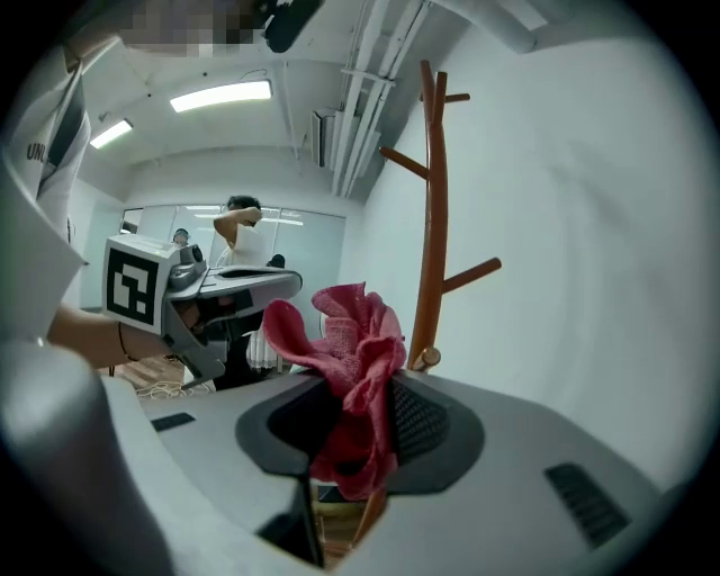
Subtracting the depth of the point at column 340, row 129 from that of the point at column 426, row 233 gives -1.1 metres.
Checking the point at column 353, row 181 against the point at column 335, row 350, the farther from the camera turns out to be the point at column 353, row 181.
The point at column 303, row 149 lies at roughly 2.0 metres from the camera.
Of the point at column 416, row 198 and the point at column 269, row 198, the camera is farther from the point at column 269, row 198.
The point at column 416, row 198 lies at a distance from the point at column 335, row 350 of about 1.0 metres.
